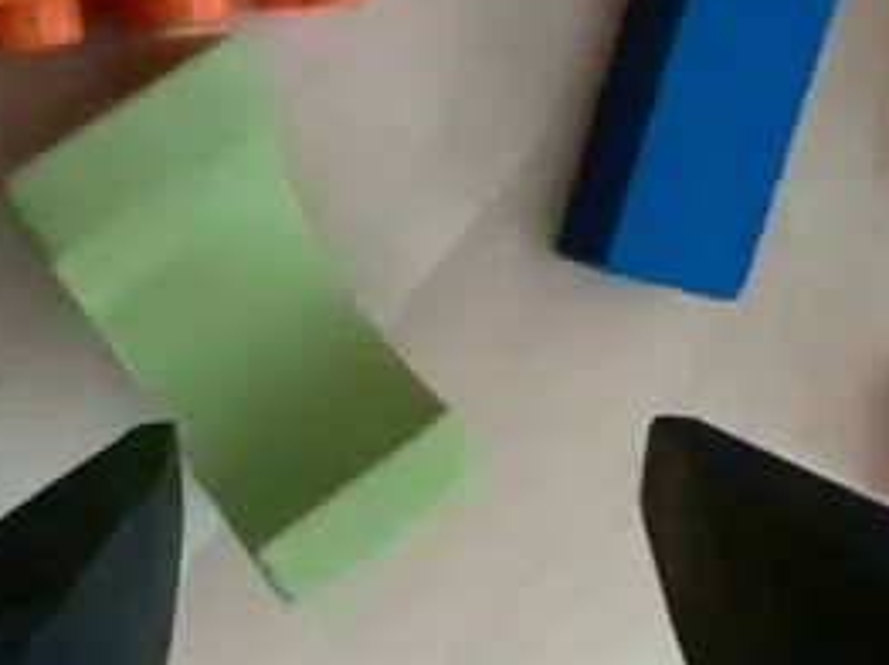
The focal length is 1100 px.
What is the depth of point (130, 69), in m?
0.140
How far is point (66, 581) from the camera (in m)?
0.072
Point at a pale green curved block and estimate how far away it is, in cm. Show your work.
Location: (232, 320)
Edges: (119, 107), (392, 545)
Apparent size = √((392 − 119)² + (545 − 107)²) = 516 px
Physical size ≈ 5.8 cm
Depth = focal length × physical size / apparent size = 1100 × 5.8 / 516 = 12.4 cm
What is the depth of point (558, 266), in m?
0.164
